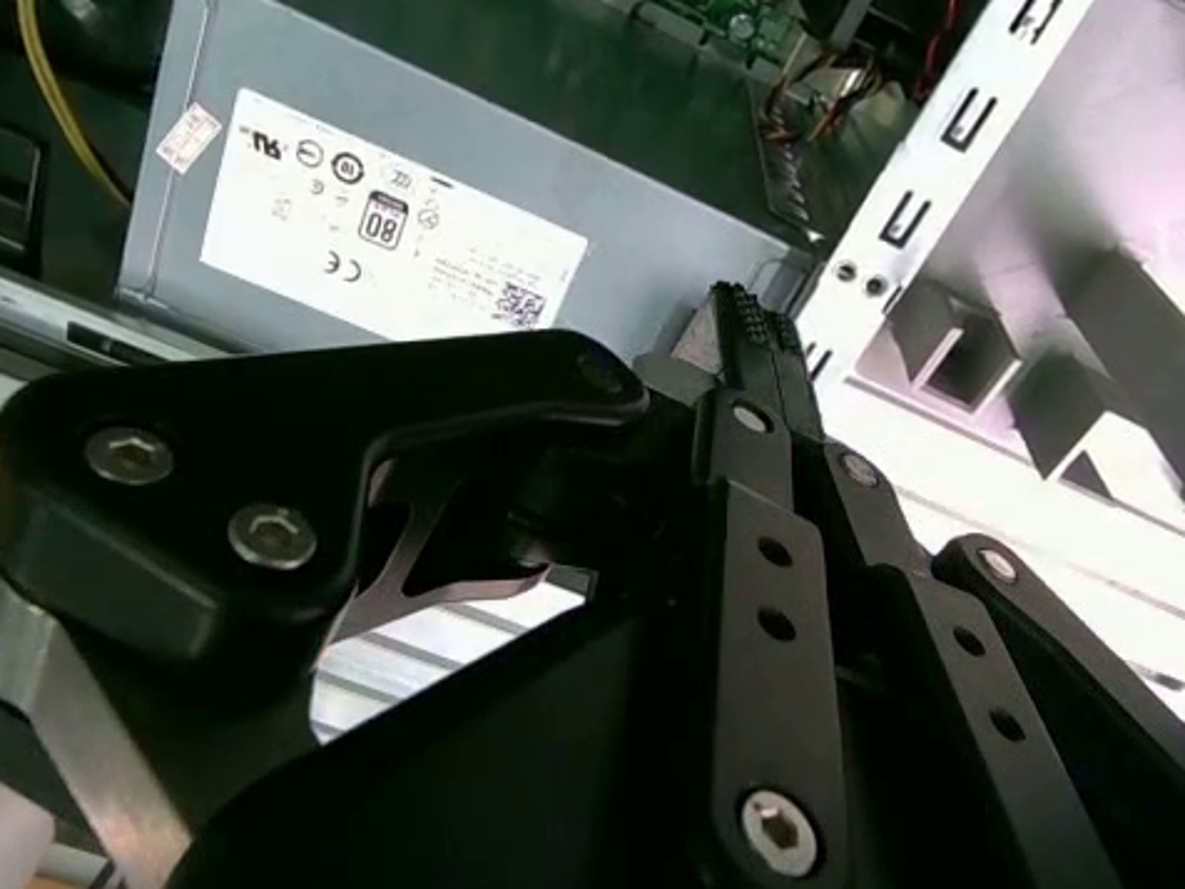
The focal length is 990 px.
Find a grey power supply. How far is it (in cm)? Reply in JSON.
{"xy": [409, 140], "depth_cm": 20.4}
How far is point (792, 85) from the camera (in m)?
0.299
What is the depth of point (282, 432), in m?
0.085
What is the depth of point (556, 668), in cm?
8.1
